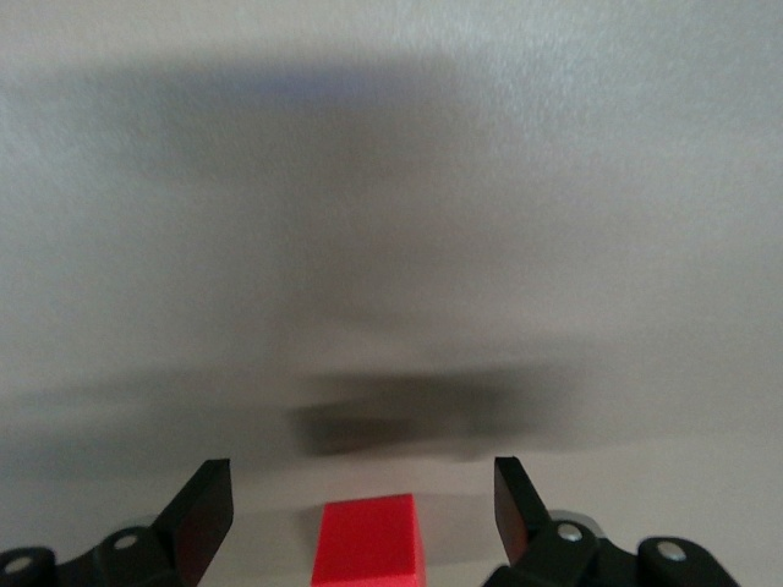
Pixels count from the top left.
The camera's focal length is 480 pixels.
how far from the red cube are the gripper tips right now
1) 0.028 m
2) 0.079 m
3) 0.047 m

1

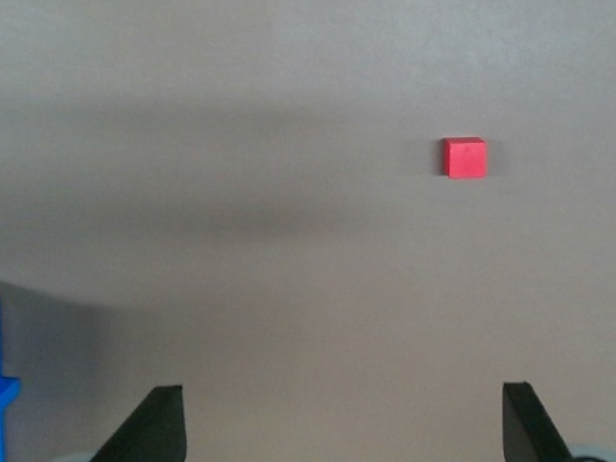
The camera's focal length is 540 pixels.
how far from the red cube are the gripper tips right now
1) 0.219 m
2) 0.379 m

2

